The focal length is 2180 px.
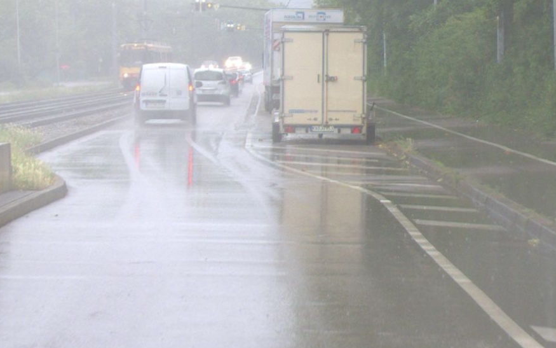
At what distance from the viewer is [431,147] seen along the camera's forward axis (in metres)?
41.1

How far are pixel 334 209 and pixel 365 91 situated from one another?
8.76 ft

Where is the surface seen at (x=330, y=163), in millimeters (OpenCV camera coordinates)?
(1146, -218, 48066)

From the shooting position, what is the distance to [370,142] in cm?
4785

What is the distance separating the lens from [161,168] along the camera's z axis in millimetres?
61405

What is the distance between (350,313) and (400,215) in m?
8.67

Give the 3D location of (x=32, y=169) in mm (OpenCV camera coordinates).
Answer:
(-2928, -51, 25944)

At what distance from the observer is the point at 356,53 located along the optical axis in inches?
1886

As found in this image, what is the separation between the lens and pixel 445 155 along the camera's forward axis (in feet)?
123

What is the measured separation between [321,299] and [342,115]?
4.07 m

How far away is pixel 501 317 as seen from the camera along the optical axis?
129ft

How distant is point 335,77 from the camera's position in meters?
48.0

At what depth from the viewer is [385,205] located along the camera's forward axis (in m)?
48.1

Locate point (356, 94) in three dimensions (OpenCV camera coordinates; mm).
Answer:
(1733, -1739, 48013)

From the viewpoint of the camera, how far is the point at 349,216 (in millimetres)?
48106
